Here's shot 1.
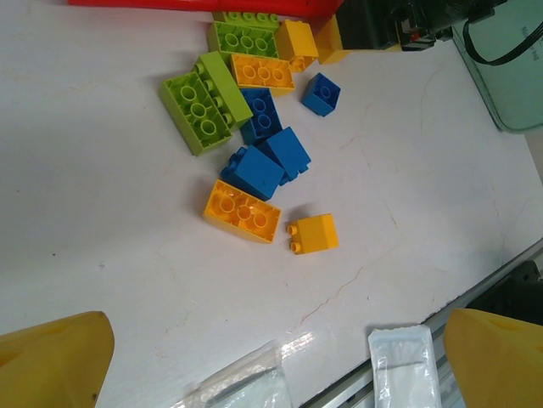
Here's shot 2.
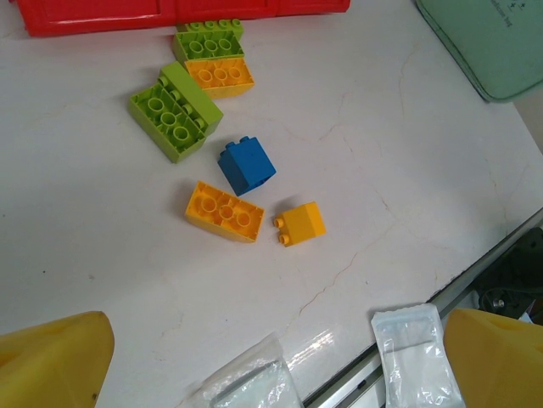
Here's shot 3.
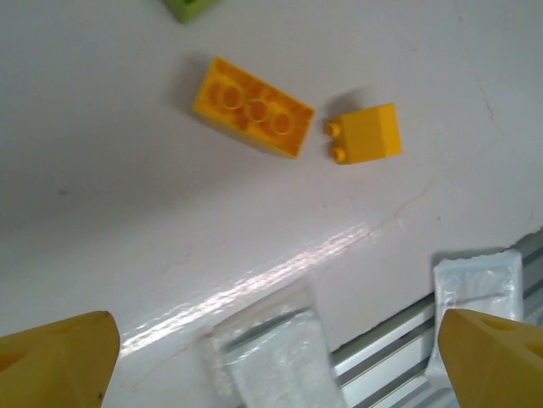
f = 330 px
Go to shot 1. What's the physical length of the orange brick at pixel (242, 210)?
About 0.063m.
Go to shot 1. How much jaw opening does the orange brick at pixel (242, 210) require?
About 0.033m.
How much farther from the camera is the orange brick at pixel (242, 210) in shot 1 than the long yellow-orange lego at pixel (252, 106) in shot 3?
0.093m.
